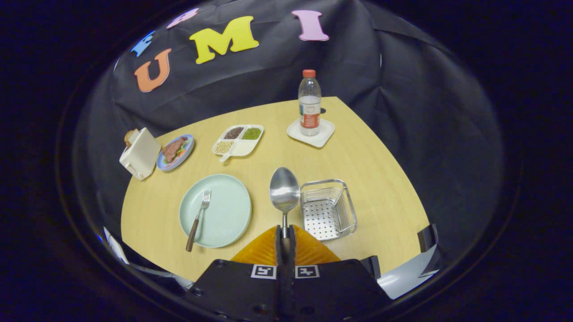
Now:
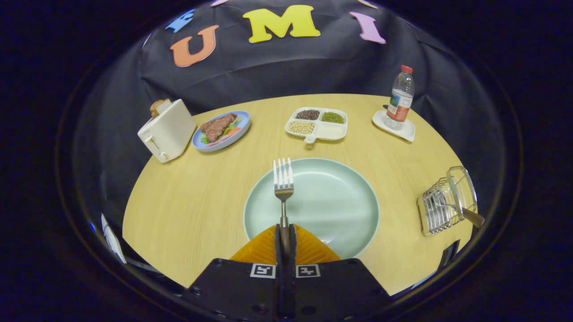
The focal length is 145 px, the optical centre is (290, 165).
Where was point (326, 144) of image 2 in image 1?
[238, 159]
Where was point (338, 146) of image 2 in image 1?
[247, 161]
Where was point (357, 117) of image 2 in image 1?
[276, 129]
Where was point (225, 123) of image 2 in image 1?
[178, 146]
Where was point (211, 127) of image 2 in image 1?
[168, 151]
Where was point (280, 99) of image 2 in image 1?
[222, 116]
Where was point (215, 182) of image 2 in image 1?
[171, 193]
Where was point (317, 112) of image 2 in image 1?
[240, 130]
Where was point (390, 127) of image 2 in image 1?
[303, 134]
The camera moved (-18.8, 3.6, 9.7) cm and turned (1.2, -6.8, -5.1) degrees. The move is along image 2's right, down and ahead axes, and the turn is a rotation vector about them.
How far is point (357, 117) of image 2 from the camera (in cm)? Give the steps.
Same point in image 1: (276, 129)
Lens distortion: too large to triangulate
Estimated depth ≈ 40.0 cm
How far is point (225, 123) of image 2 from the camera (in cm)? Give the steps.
Same point in image 1: (178, 146)
Lens distortion: too large to triangulate
Estimated depth ≈ 39.1 cm
